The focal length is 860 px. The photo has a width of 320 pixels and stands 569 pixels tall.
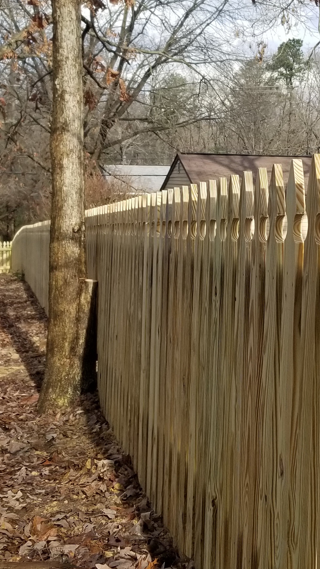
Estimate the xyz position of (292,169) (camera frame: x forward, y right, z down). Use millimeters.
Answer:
(2744, 431, -372)

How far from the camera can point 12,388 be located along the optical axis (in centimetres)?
929

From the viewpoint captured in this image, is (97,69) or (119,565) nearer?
(119,565)

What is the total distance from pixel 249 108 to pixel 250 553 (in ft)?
156

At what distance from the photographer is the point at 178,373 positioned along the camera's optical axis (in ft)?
15.1

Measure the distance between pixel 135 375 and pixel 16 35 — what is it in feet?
40.1

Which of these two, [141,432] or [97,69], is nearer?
[141,432]

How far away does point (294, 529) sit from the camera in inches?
110

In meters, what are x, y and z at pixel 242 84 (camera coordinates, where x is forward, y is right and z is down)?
(43.31, 4.21, -10.27)

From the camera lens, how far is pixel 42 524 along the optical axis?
17.1 feet

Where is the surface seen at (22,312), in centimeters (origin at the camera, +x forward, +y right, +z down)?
(1671, -259, 51)

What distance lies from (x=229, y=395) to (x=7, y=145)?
1157 cm

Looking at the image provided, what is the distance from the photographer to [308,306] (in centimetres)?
262

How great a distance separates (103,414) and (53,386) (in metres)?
0.52

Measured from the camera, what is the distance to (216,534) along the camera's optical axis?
3843 mm

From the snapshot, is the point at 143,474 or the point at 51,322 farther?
the point at 51,322

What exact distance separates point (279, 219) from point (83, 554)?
2571 mm

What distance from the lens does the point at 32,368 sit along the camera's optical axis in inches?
409

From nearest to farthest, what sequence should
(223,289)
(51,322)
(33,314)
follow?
(223,289) → (51,322) → (33,314)

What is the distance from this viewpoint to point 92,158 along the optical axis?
27.3 meters

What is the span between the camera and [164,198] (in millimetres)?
5174

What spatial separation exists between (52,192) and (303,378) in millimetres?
5495

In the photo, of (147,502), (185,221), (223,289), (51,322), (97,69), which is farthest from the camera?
(97,69)
